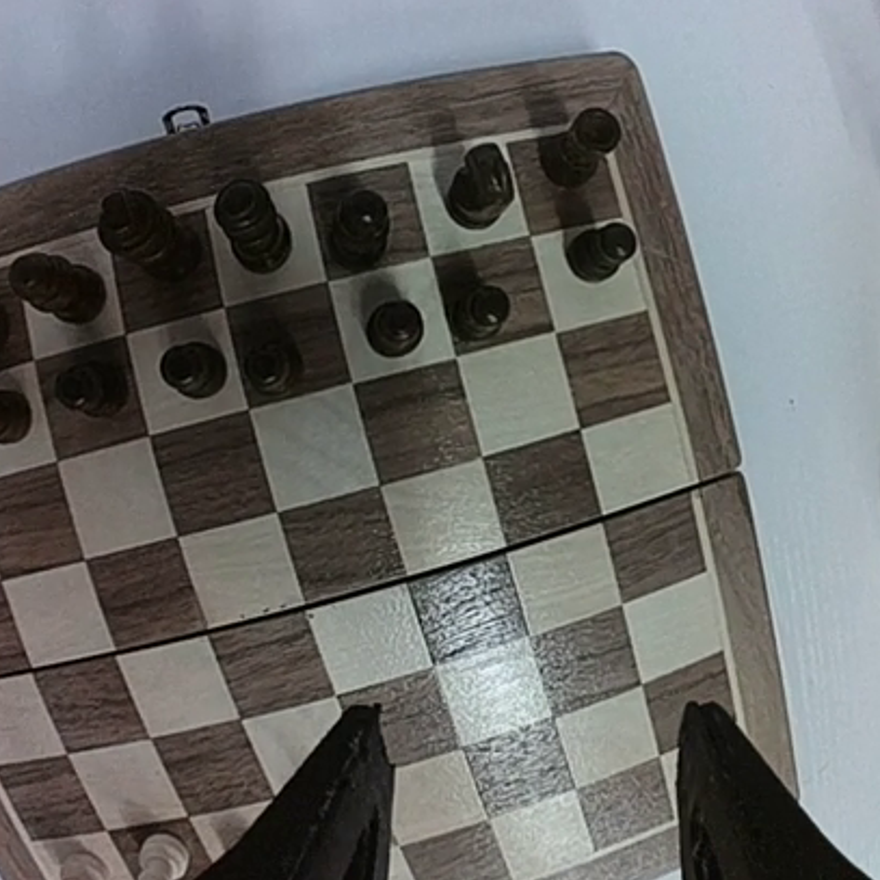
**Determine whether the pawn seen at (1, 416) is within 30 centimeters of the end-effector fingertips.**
Yes.

